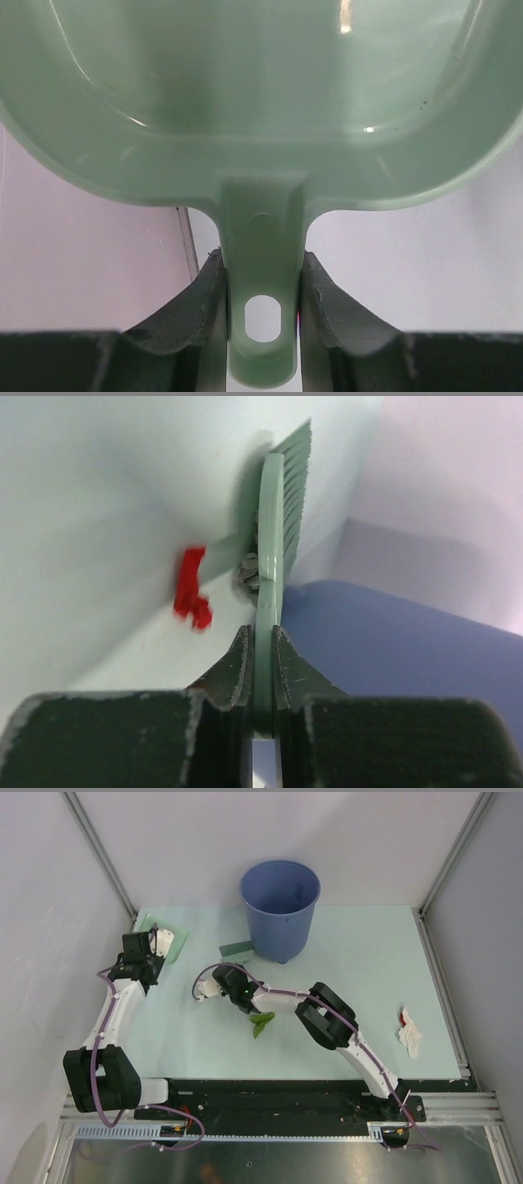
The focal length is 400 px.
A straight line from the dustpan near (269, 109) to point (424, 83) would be 1.8 inches long.
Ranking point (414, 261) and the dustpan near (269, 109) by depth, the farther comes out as point (414, 261).
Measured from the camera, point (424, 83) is 4.5 inches away.
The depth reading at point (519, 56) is 3.8 inches.
